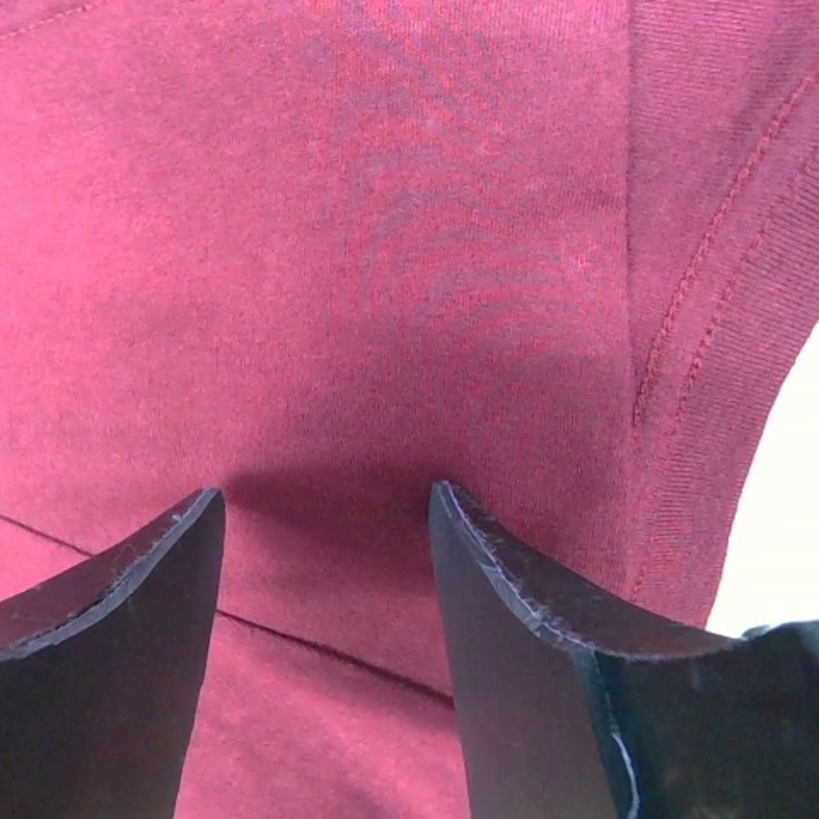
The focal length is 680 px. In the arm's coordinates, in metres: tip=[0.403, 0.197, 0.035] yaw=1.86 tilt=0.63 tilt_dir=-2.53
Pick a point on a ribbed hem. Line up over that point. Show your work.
Ribbed hem: at (705, 393)
Going straight down, the gripper lands at: (330, 495)
Offset right in the picture ≈ 0.074 m
Offset up in the picture ≈ 0.028 m
Picture right, in the arm's axes = (cos(yaw), sin(yaw)) = (cos(1.86), sin(1.86)) = (-0.285, 0.958)
Picture up, in the arm's axes = (-sin(yaw), cos(yaw)) = (-0.958, -0.285)
Move = offset right * picture right + offset up * picture up = 0.074 * (-0.285, 0.958) + 0.028 * (-0.958, -0.285) = (-0.048, 0.063) m
Goal = tip + move = (0.403, 0.197) + (-0.048, 0.063) = (0.355, 0.260) m
Distance to move = sqrt((-0.048)^2 + 0.063^2) = 0.079 m
Lined up before moving (within 0.02 m)? 0.079 >= 0.02, so no
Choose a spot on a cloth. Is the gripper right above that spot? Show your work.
Cloth: at (227, 222)
Going straight down, the gripper lands at: (330, 495)
Offset right in the picture ≈ -0.021 m
Offset up in the picture ≈ 0.059 m
Picture right, in the arm's axes = (cos(yaw), sin(yaw)) = (cos(1.86), sin(1.86)) = (-0.285, 0.958)
Picture up, in the arm's axes = (-sin(yaw), cos(yaw)) = (-0.958, -0.285)
Move = offset right * picture right + offset up * picture up = -0.021 * (-0.285, 0.958) + 0.059 * (-0.958, -0.285) = (-0.051, -0.037) m
Goal = tip + move = (0.403, 0.197) + (-0.051, -0.037) = (0.352, 0.160) m
Distance to move = sqrt((-0.051)^2 + (-0.037)^2) = 0.063 m
Lined up (within 0.02 m)? 0.063 >= 0.02, so no
